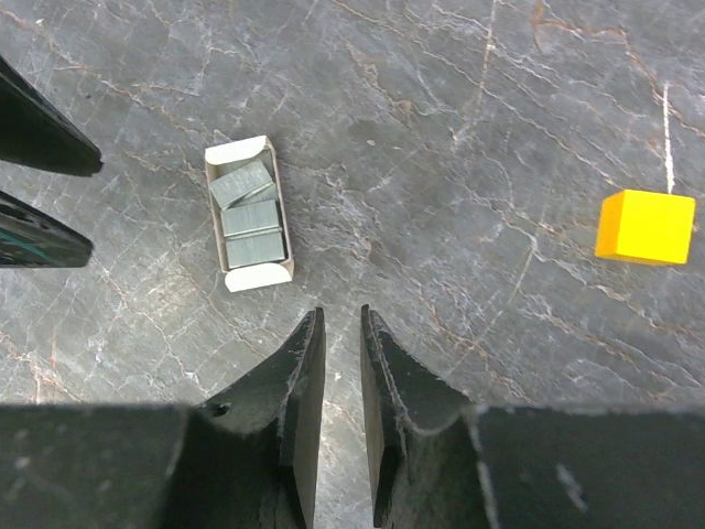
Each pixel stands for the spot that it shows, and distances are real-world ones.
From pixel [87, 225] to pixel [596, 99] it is 0.25 m.
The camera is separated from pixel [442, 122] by 0.22 m.
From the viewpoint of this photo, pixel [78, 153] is 0.16 m away.
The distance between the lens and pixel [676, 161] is 0.20 m.
